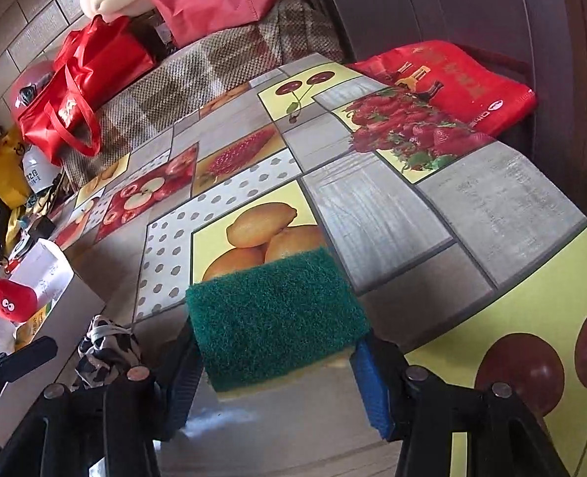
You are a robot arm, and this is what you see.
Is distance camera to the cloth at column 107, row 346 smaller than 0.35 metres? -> yes
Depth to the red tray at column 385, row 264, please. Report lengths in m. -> no red tray in this image
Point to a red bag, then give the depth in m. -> column 453, row 89, 0.408 metres
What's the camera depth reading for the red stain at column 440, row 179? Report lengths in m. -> not in view
